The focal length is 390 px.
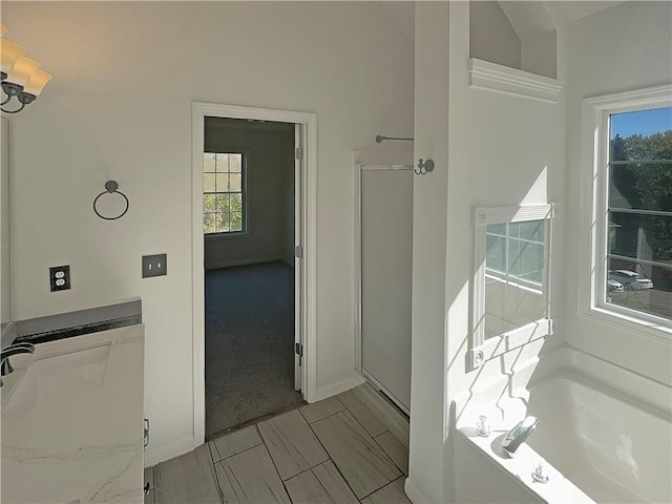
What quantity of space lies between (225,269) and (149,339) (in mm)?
4838

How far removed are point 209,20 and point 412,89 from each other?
5.24ft

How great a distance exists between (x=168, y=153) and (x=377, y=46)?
1.74 meters

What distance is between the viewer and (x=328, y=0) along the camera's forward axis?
2.61 meters

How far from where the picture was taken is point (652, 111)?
2.03m

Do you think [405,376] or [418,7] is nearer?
[418,7]

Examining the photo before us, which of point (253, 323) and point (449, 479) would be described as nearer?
point (449, 479)

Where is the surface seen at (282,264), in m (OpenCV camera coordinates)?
(-1.00, 0.23, 7.35)

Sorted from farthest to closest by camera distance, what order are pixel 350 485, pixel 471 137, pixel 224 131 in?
pixel 224 131 → pixel 350 485 → pixel 471 137

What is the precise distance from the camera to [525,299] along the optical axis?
2184 mm

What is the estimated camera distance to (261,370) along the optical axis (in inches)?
131

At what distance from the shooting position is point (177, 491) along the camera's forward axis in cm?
205

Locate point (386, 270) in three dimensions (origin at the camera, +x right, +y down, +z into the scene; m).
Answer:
(0.36, 0.13, 2.74)

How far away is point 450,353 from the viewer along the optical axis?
179 centimetres

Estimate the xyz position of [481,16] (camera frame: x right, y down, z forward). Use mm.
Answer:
(888, -1440, 2381)

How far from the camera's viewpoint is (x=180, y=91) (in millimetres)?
2143

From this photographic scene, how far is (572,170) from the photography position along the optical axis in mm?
2287

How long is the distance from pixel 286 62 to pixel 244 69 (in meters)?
0.30

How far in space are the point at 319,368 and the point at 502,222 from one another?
1.68 meters

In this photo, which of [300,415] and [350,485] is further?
[300,415]

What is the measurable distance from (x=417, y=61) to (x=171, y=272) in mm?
1708

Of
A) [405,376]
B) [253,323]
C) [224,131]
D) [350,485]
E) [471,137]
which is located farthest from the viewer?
[224,131]

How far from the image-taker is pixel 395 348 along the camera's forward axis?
106 inches
